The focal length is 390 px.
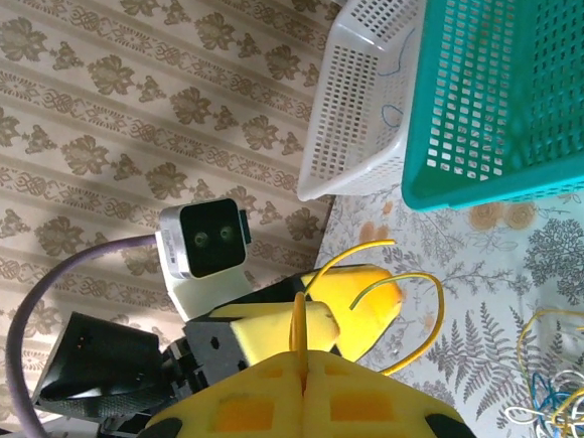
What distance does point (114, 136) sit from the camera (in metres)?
0.668

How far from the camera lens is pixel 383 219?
1.839ft

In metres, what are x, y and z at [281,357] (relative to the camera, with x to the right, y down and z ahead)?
(-0.002, 0.030, 0.085)

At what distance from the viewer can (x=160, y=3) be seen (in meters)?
0.674

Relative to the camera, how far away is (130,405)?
23.9 centimetres

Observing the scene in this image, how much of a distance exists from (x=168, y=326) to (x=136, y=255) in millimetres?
145

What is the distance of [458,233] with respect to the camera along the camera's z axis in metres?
0.418

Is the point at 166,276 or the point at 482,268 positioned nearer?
the point at 166,276

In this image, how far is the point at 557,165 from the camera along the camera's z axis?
0.718 ft

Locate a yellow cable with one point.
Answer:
(298,322)

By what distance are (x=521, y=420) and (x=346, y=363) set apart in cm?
30.4

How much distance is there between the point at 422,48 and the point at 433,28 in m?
0.026

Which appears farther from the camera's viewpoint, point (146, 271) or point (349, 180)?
point (146, 271)

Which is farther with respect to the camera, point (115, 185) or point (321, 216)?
point (321, 216)

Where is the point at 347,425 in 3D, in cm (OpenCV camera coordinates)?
(0.9, 3.2, 6.0)

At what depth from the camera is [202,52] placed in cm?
70.3

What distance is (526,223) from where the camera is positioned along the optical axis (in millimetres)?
347

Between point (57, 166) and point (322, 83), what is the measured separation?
1.497ft
